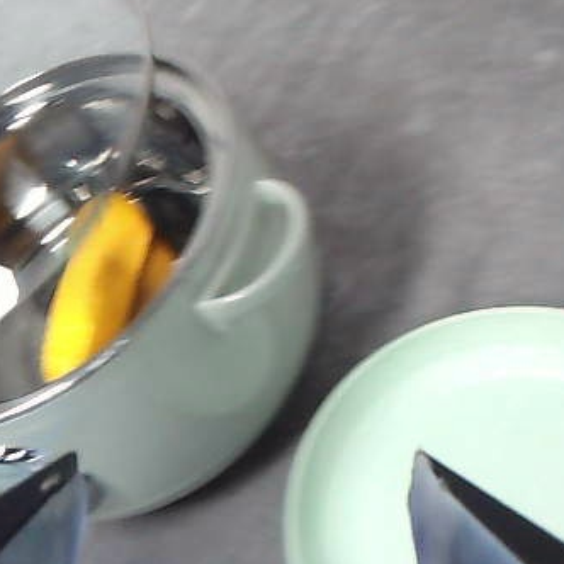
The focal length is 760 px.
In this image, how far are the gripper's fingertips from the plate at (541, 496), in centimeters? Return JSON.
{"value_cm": 25.4}

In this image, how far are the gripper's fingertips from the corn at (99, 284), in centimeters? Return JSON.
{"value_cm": 30.3}

